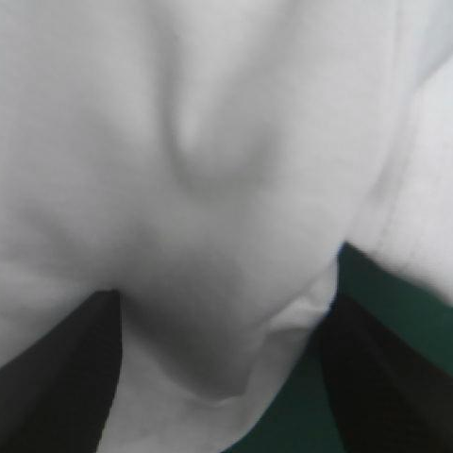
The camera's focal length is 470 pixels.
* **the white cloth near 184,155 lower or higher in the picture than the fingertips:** higher
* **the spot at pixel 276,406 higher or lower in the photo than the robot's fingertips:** lower
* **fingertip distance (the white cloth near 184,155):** 4.8 cm
